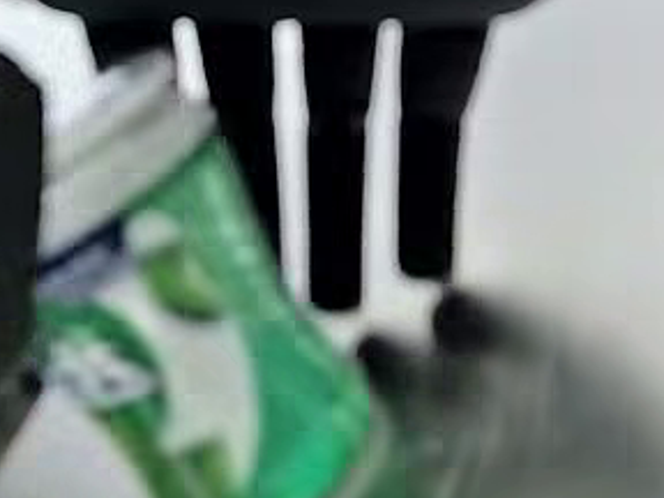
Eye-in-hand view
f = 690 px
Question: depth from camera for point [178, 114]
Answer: 98 mm.

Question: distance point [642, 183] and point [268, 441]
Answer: 94 mm.

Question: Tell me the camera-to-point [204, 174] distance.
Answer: 101 mm.

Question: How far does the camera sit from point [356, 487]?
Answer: 121 mm.

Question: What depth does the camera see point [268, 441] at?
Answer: 119 mm.

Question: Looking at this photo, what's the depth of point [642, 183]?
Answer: 148 mm.

